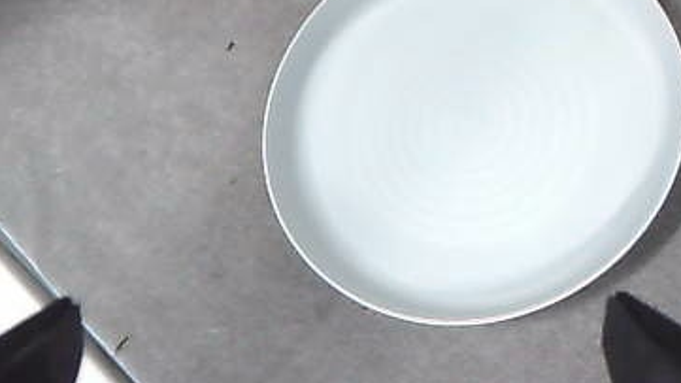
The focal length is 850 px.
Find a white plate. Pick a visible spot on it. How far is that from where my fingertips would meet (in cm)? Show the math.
Where the fingertips would meet: at (349, 322), depth ≈ 12.3 cm
White plate: at (476, 112), depth ≈ 37.8 cm
Forward = object depth - fingertip depth = 37.8 - 12.3 = 25.5 cm
Right of the fingertips ≈ 5.8 cm
Down from the fingertips ≈ -3.2 cm
Straight-line distance = sqrt(forward^2 + right^2 + down^2) = sqrt(25.5^2 + 5.8^2 + (-3.2)^2) = 26.3 cm
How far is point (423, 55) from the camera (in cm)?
39.8
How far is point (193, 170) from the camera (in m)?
0.427
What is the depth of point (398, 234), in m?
0.369
